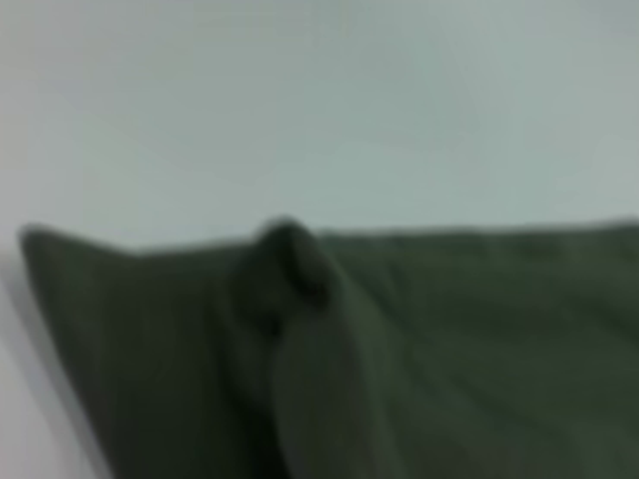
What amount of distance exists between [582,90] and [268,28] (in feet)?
0.740

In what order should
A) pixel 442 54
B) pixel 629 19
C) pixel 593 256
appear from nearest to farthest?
1. pixel 593 256
2. pixel 442 54
3. pixel 629 19

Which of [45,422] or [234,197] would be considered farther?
[234,197]

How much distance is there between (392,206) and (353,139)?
42mm

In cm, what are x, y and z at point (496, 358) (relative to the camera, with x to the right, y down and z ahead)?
(5.8, 3.9, 35.0)

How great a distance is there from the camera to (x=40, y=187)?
32.6cm

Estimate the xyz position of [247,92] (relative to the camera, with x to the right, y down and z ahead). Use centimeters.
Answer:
(-3.0, -6.1, 43.2)

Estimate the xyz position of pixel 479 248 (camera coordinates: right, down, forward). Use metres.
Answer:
(0.064, 0.003, 0.422)

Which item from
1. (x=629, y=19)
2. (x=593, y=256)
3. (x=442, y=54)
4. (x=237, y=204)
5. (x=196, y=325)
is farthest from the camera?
(x=629, y=19)

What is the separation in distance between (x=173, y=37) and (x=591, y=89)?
29.7 cm

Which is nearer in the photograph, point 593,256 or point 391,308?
point 391,308

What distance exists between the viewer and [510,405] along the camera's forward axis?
334 mm

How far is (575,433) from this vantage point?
338 millimetres

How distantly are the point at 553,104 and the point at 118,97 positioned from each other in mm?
286

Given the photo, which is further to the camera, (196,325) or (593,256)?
(593,256)

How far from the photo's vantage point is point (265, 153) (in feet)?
1.325

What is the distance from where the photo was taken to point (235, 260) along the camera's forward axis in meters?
0.335

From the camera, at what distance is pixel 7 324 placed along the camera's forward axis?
0.918 feet

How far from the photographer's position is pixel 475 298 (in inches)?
14.16

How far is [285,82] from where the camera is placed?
0.455m

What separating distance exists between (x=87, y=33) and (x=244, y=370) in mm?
174

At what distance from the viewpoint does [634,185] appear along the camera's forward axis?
1.820 feet

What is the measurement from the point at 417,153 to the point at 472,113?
7.3cm
